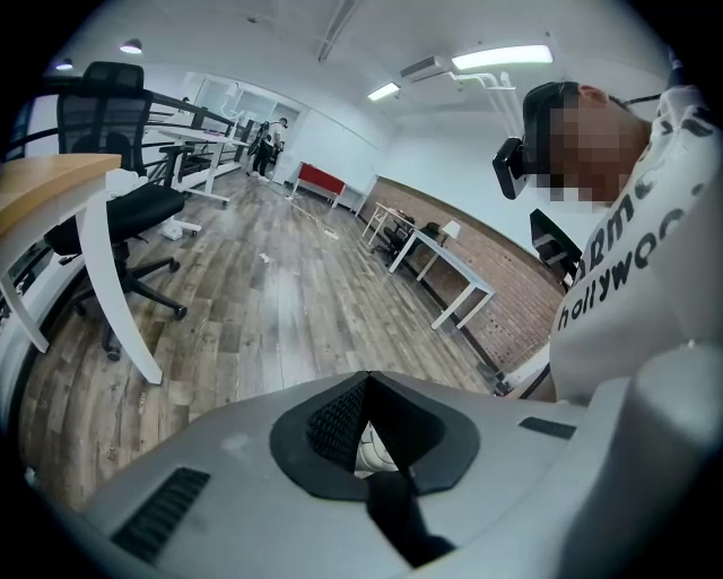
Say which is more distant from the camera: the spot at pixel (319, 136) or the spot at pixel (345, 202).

The spot at pixel (345, 202)

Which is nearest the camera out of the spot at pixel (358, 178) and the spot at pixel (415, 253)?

The spot at pixel (415, 253)

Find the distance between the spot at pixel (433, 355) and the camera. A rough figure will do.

1.5 meters

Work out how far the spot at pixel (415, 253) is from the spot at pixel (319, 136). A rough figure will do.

3.8 meters

